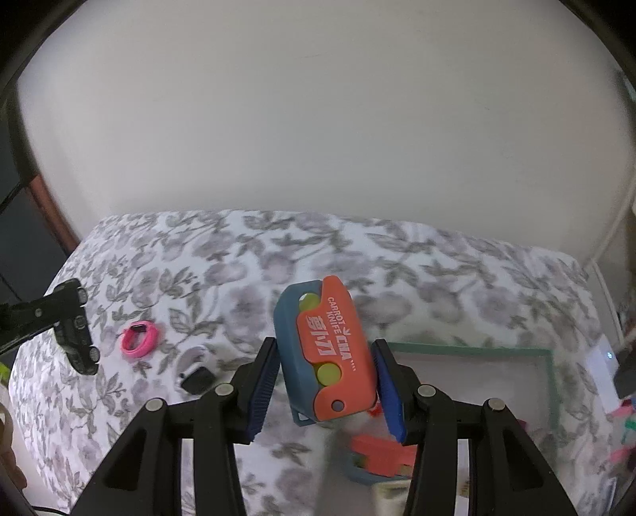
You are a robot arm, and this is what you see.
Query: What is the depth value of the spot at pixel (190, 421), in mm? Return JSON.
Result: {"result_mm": 62}
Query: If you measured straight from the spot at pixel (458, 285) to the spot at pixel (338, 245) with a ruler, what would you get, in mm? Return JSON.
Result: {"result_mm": 171}
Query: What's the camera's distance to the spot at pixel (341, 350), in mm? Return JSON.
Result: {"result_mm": 102}
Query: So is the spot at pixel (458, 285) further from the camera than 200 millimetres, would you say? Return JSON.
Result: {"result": true}
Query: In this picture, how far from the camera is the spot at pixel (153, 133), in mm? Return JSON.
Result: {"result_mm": 350}
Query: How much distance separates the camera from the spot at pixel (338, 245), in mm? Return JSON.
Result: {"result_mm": 336}
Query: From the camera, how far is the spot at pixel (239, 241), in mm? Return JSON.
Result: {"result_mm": 365}
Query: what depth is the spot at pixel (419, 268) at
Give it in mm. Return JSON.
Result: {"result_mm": 299}
